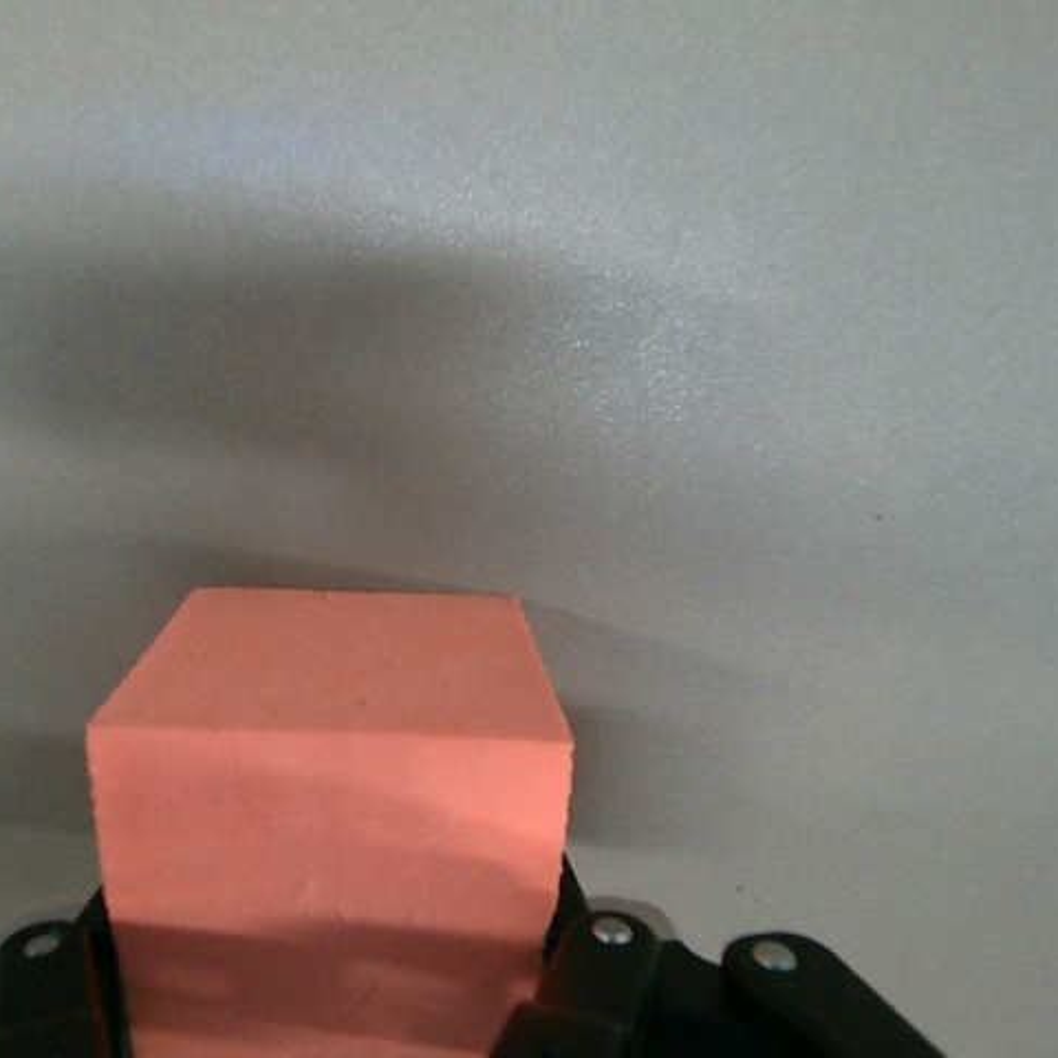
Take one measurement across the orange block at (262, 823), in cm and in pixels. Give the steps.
Real span: about 6.0 cm
Edge pixels: (98, 823), (565, 823)
Span in the image = 565 - 98 = 467 px
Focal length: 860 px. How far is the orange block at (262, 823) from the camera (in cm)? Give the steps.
Depth = focal length * real span / span in the image = 860 * 6.0 / 467 = 11.0 cm
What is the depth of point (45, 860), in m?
0.18
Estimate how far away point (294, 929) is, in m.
0.11
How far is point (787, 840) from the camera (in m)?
0.17
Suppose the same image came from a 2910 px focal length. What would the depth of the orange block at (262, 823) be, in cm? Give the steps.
Depth = focal length * real span / span in the image = 2910 * 6.0 / 467 = 37.4 cm
